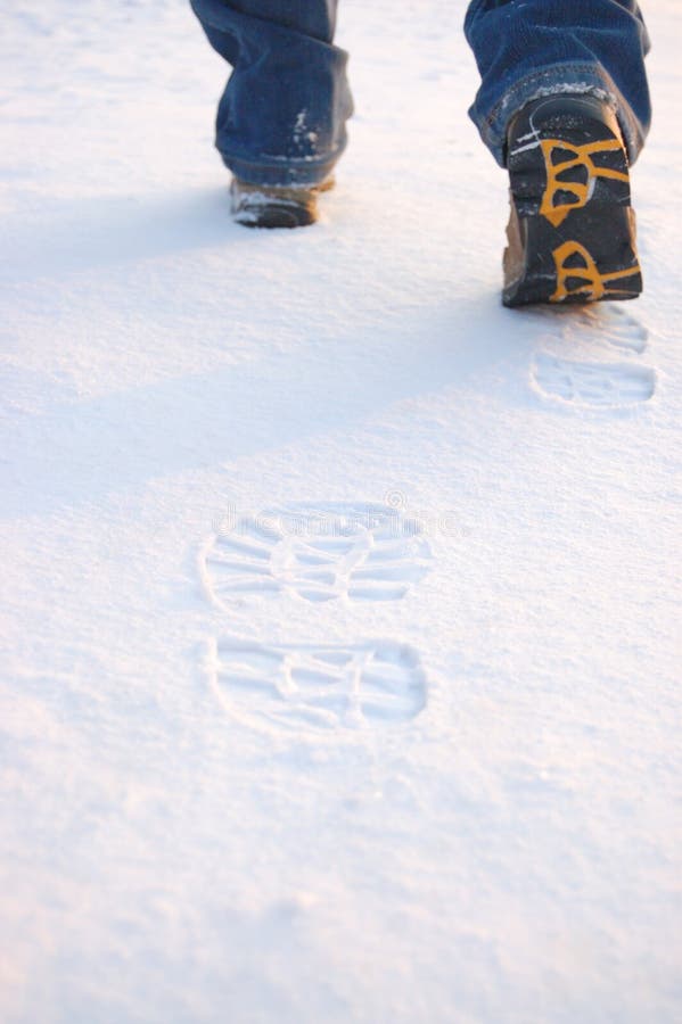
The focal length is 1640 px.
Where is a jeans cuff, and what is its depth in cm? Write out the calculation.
Location: (556, 87)
Endpoints: (469, 112), (624, 98)
Size in pixels = √((624 - 469)² + (112 - 98)²) = 156 px
True size ≈ 13.4 cm
Depth = focal length · true size / size in pixels = 1640 · 13.4 / 156 = 140.9 cm
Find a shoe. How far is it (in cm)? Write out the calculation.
Location: (568, 205)
Endpoints: (564, 93), (573, 300)
Size in pixels = √((573 - 564)² + (300 - 93)²) = 207 px
True size ≈ 17.7 cm
Depth = focal length · true size / size in pixels = 1640 · 17.7 / 207 = 140.2 cm
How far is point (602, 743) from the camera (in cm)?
104.0
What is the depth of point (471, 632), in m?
1.12
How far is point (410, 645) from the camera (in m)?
1.11
